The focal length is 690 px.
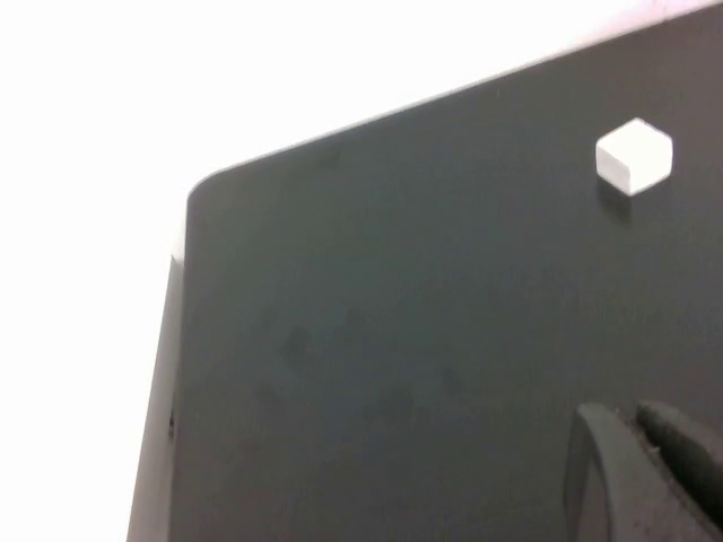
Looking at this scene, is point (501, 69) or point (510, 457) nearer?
point (510, 457)

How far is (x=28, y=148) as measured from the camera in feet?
1.89

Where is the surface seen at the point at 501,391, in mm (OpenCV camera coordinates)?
(75, 62, 378)

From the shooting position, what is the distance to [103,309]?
0.59 m

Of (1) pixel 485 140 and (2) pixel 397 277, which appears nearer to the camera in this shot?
(2) pixel 397 277

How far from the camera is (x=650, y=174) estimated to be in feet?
1.50

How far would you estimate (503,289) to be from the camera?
0.43 m

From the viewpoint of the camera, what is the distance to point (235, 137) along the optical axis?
0.61 metres

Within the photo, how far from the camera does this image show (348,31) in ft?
1.89

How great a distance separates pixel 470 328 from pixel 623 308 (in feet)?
0.29

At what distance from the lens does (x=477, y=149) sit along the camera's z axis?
0.55 meters

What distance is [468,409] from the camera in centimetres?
37.5

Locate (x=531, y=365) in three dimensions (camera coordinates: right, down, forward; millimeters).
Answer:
(94, 49, 385)

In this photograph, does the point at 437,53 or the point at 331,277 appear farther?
the point at 437,53

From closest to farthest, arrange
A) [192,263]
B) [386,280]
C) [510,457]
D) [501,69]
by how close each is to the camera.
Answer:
[510,457] → [386,280] → [192,263] → [501,69]

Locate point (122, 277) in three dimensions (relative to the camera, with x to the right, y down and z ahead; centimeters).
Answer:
(-21.6, -0.1, 61.7)

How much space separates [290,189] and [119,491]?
27.5 centimetres

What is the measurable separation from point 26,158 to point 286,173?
216 mm

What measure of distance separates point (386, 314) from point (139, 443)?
0.19m

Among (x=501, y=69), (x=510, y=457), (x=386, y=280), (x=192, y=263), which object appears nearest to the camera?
(x=510, y=457)

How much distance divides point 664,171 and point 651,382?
17.2 cm

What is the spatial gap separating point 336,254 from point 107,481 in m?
0.21

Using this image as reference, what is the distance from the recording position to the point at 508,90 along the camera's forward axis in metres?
0.60
